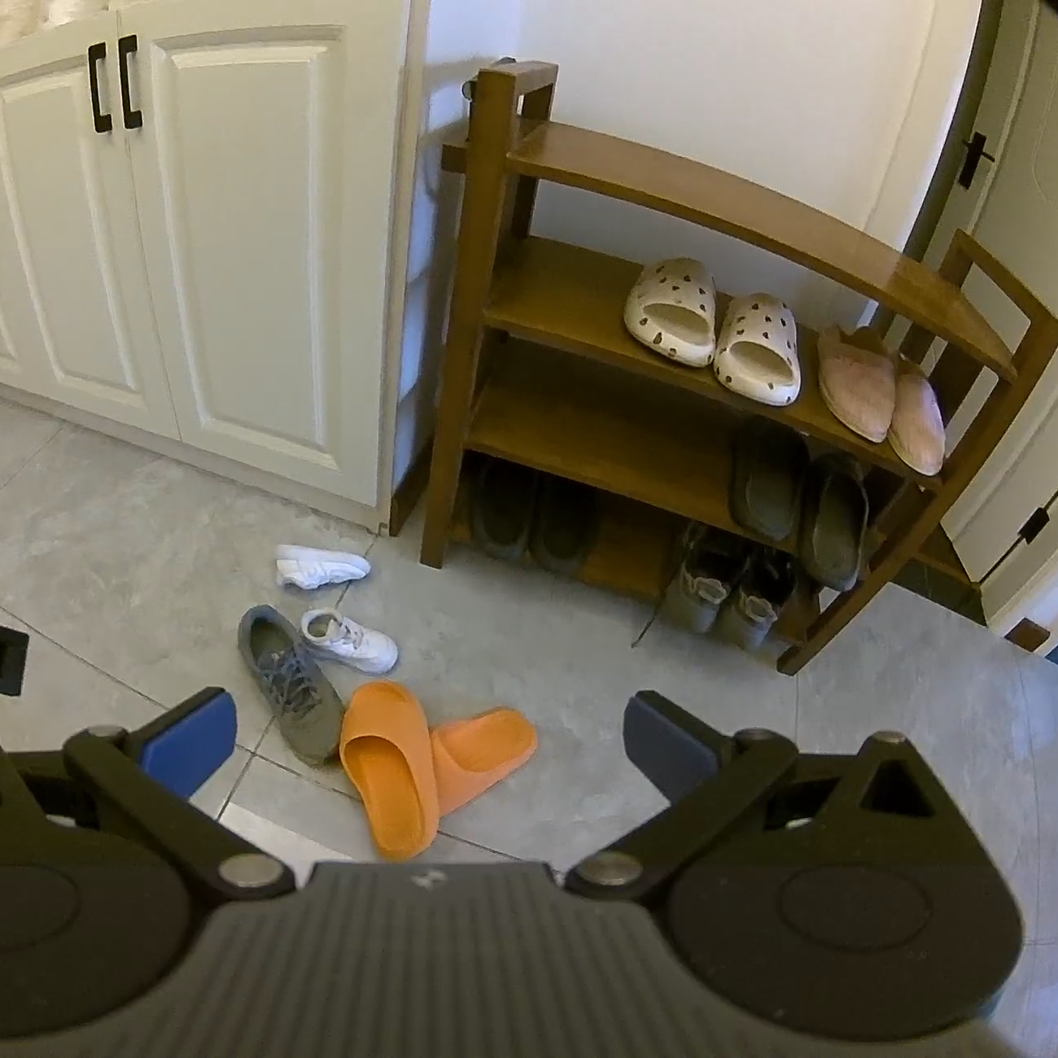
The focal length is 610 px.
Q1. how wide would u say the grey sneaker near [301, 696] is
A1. Around 7.9 centimeters across.

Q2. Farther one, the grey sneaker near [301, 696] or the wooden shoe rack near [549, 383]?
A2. The wooden shoe rack is farther.

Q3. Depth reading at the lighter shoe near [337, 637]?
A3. I'd say 81.7 centimeters.

